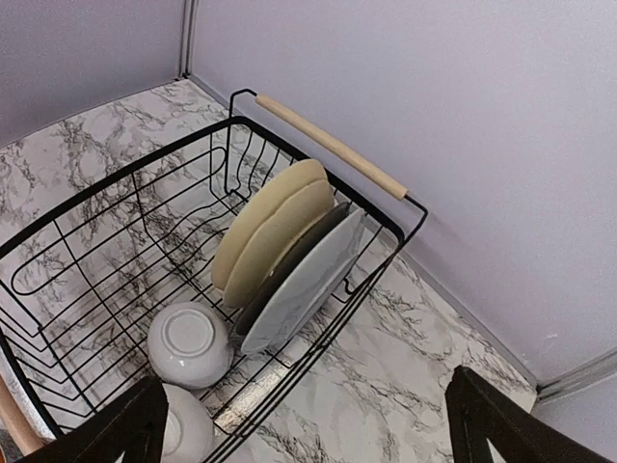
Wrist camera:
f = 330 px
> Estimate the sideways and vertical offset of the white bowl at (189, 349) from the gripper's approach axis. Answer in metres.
0.124 m left; 0.179 m down.
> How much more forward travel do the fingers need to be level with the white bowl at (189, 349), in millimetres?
Roughly 179 mm.
